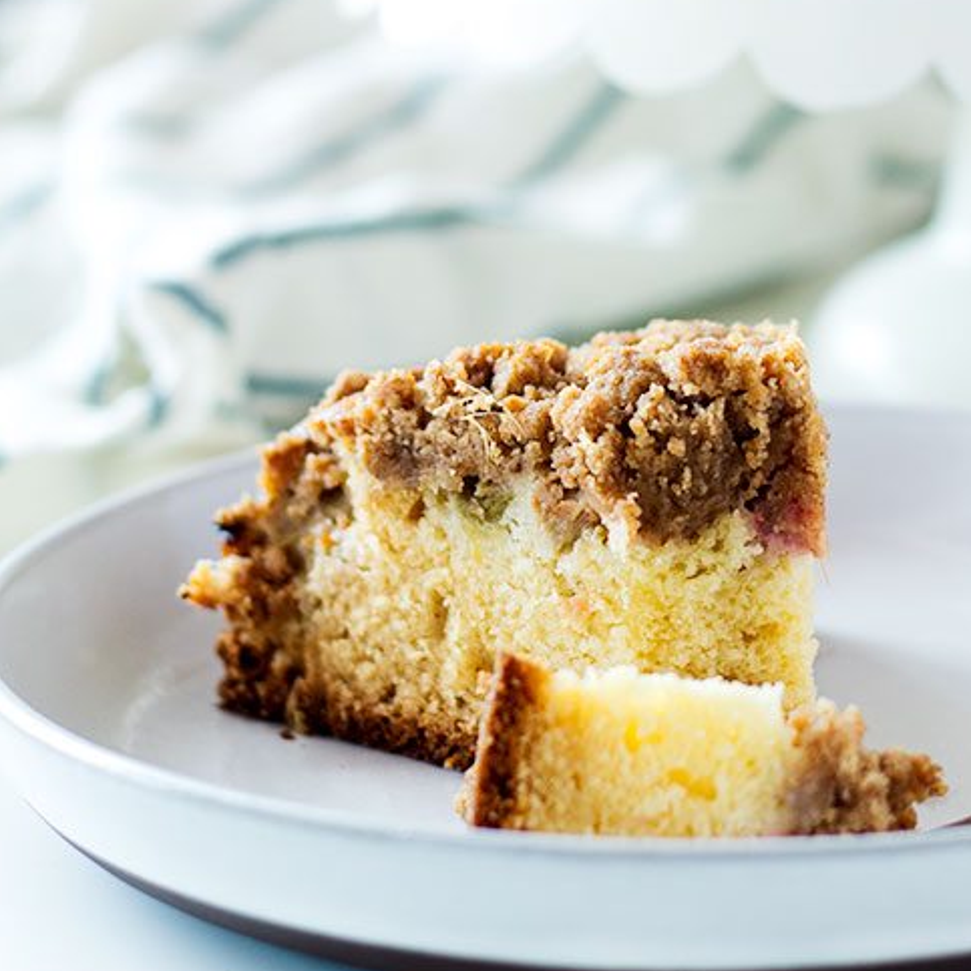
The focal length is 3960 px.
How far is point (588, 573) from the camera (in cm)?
57.9
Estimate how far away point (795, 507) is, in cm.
58.0
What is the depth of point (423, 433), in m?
0.585
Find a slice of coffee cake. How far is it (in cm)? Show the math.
Location: (525, 533)
Opposite edges: (193, 600), (821, 455)
Apparent size = √((821 - 193)² + (600 - 455)²) = 645 px
Actual size ≈ 9.5 cm
Distance from the camera = focal length · actual size / apparent size = 3960 · 9.5 / 645 = 58.3 cm
